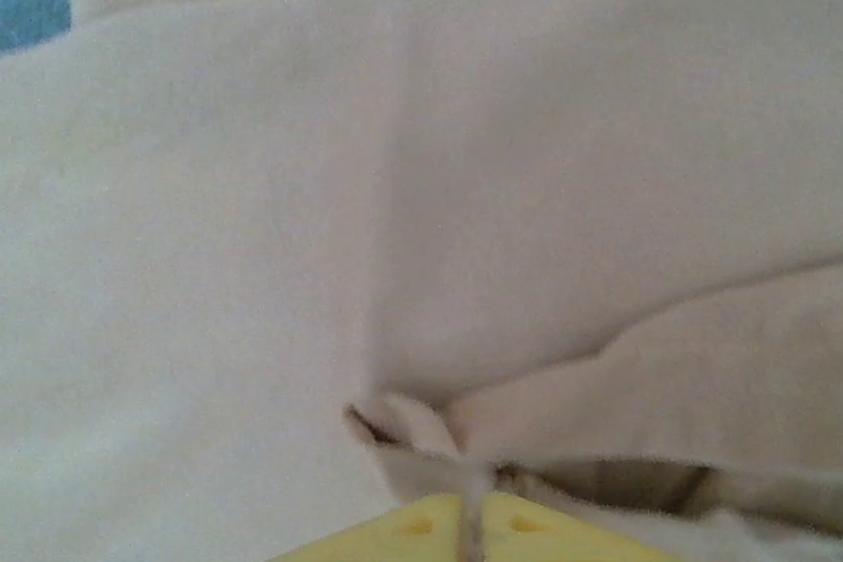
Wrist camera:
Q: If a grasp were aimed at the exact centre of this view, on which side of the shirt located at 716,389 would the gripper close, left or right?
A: left
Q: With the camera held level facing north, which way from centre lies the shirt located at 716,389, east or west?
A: east
